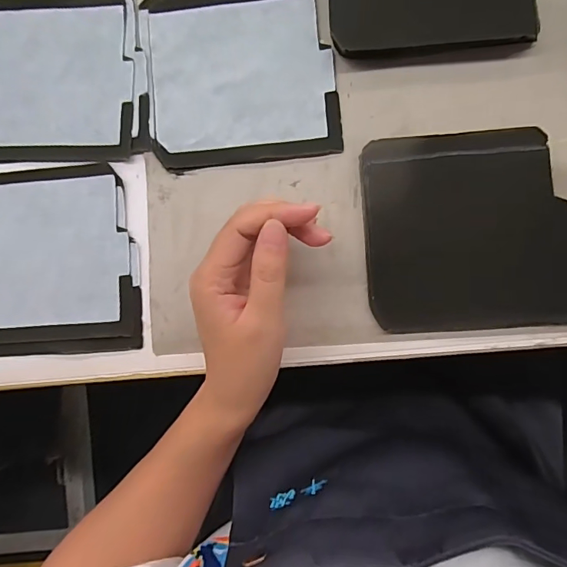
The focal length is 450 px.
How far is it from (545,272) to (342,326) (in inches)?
5.57

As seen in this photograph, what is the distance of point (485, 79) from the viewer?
0.288m

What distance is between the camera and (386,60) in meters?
0.301

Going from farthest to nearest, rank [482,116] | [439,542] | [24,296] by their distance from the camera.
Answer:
[24,296], [482,116], [439,542]

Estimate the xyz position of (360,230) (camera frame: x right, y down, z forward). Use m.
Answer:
(0.056, -0.039, 0.311)

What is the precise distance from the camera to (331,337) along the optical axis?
0.318m

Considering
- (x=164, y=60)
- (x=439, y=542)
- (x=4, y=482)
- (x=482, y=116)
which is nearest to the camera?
(x=439, y=542)

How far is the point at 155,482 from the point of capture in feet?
1.082

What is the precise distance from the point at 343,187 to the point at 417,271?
0.257ft

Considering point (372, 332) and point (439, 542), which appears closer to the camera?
point (439, 542)

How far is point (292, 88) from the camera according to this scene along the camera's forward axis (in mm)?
309

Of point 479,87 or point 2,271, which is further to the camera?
point 2,271

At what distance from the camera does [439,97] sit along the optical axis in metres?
0.296

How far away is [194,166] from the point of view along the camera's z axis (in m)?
0.329

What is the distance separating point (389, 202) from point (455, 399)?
241mm

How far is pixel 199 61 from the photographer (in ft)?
1.040

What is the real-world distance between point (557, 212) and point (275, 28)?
0.237m

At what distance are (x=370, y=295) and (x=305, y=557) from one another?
0.497 ft

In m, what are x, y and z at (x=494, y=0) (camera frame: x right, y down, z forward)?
(0.145, -0.195, 0.274)

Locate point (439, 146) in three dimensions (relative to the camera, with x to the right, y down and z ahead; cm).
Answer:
(10.9, -9.6, 29.4)

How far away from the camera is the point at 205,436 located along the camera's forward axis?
0.293 m

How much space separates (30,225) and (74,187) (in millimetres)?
43
